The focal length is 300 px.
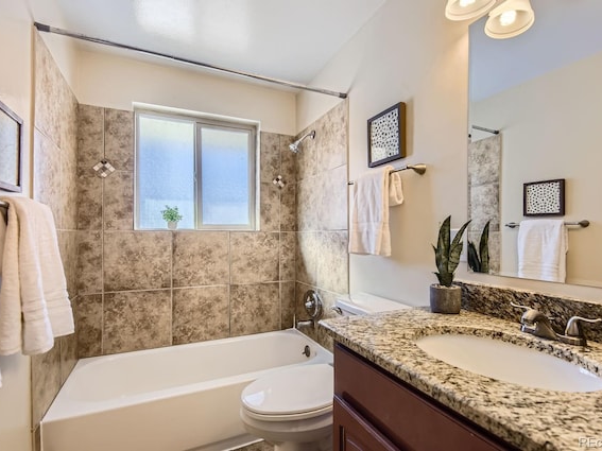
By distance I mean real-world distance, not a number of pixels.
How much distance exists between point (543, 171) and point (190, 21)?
195 centimetres

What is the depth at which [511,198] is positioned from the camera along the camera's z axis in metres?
1.04

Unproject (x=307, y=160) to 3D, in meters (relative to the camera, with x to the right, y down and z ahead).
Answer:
(0.06, -0.54, 2.53)

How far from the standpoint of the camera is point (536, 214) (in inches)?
38.0

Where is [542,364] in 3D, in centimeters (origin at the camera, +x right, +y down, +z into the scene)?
(64, 37, 79)

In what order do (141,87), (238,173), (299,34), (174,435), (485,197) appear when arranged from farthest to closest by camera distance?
(238,173), (141,87), (299,34), (174,435), (485,197)

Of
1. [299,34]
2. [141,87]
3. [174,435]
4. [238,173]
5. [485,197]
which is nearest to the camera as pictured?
[485,197]

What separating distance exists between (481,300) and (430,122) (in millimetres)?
799

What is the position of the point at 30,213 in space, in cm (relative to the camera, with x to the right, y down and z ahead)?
(-90, -4, 103)

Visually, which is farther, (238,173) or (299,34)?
(238,173)

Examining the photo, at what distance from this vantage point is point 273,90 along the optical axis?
2648 millimetres

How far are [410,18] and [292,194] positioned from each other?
1564 millimetres

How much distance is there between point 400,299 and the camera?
1.54 meters

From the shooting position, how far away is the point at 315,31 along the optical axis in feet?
6.19

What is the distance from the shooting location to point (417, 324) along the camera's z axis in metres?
0.99

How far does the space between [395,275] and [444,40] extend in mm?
1103

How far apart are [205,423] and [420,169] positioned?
1.73 meters

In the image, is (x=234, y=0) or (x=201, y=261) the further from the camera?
(x=201, y=261)

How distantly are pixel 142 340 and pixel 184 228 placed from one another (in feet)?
2.85

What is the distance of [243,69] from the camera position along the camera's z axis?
2402 millimetres

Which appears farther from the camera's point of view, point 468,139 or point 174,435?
point 174,435

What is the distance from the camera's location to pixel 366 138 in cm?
182

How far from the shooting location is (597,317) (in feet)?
2.62
